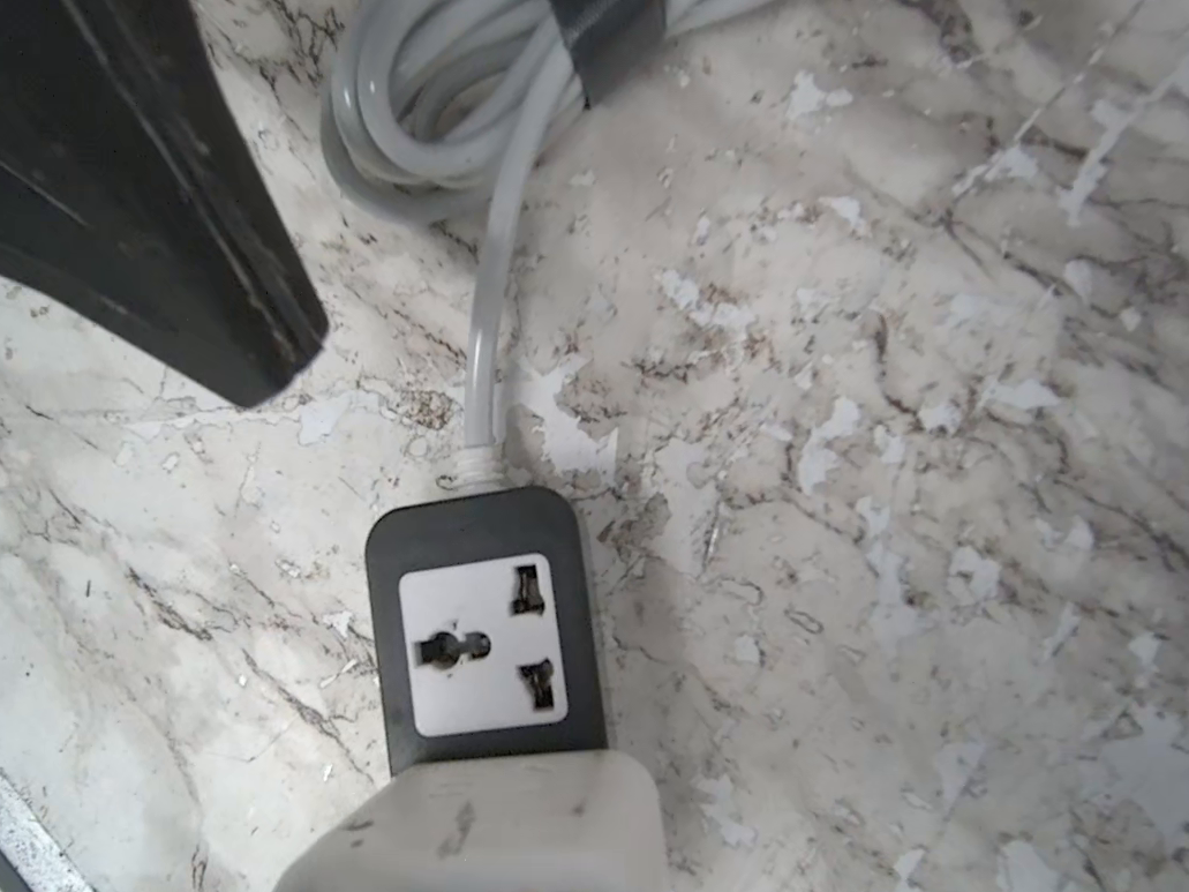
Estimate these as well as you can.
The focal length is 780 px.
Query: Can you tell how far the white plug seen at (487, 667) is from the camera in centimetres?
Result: around 16.9 cm
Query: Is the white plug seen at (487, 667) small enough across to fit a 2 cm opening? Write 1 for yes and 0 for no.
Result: 0
